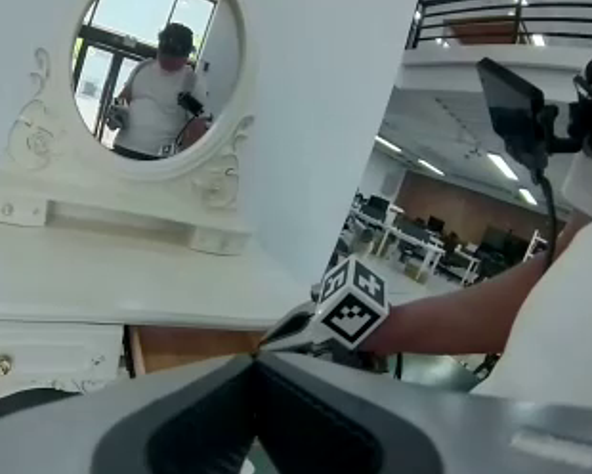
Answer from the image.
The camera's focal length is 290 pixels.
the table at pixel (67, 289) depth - 40.8 centimeters.
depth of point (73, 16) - 45.1 centimeters.
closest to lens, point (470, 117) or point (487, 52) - Point (487, 52).
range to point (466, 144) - 477.8 centimeters.
